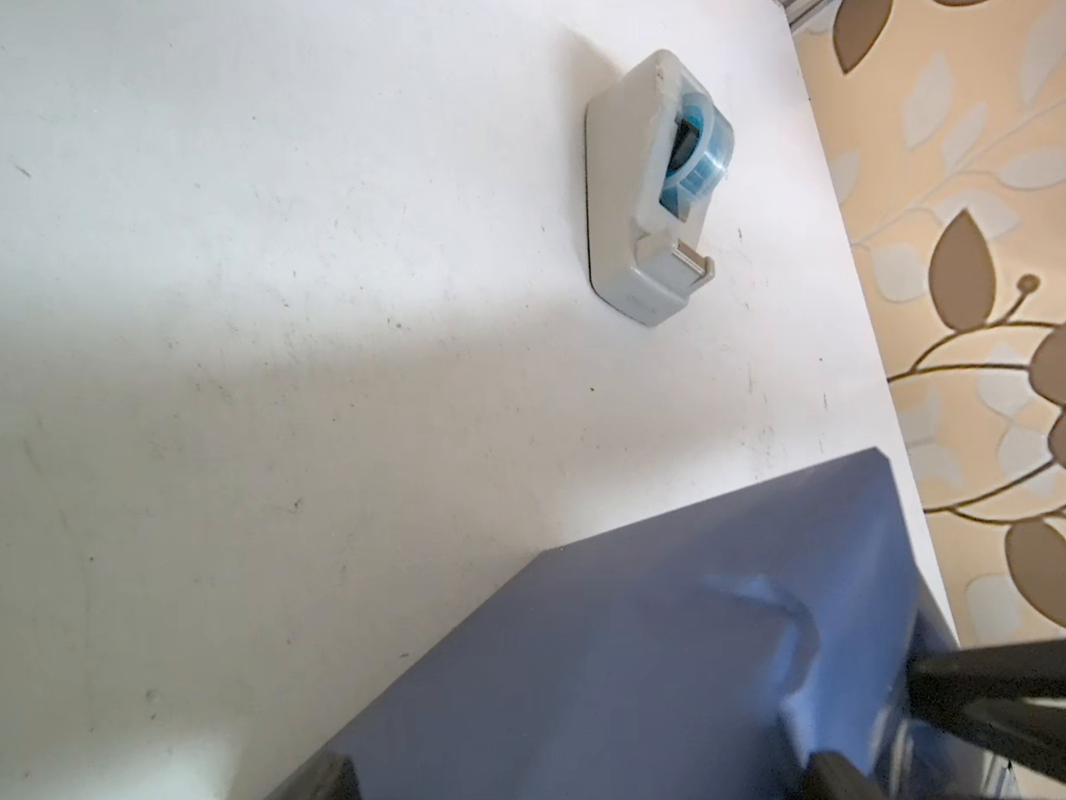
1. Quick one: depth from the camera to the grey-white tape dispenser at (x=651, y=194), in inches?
It's 10.9 inches away.
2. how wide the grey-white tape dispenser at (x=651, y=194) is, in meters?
I'd put it at 0.064 meters.
